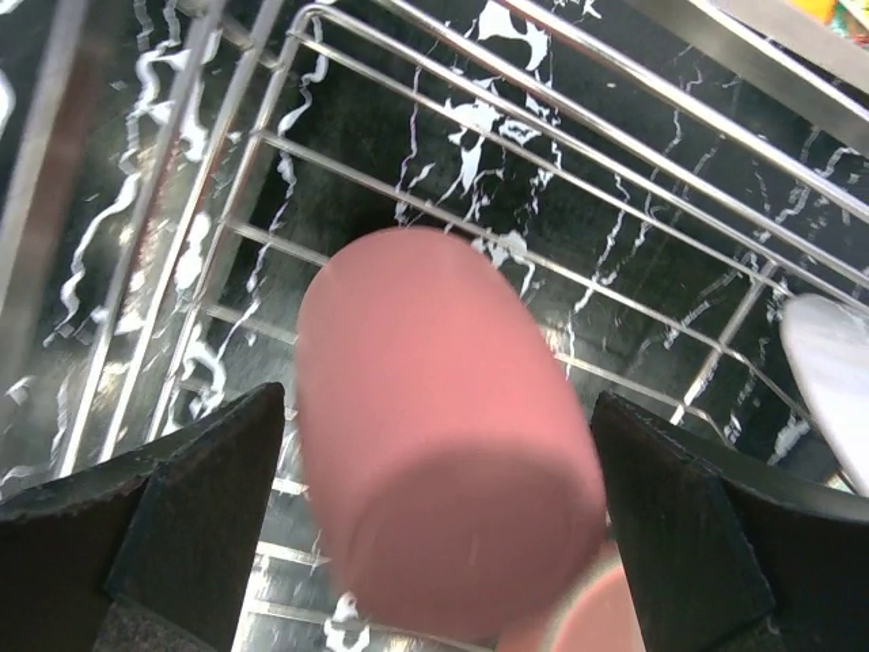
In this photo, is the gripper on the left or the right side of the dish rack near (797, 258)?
left
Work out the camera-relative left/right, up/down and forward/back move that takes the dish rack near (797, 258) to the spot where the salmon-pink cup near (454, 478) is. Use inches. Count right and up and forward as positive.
[-6.4, -2.3, -6.0]
